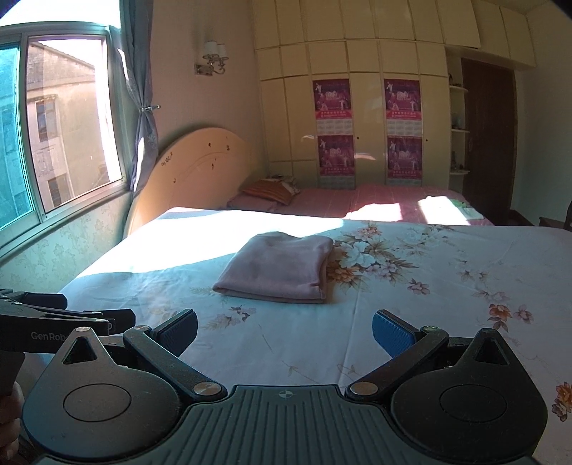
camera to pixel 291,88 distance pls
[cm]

Roughly 250.9 cm.

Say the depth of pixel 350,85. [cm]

Roughly 235.2 cm.

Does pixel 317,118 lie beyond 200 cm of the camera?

Yes.

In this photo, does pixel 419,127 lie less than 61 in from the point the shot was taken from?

No.

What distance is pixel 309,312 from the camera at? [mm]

Roughly 537 mm.

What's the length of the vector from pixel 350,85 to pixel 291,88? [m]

Roughly 0.634 m.

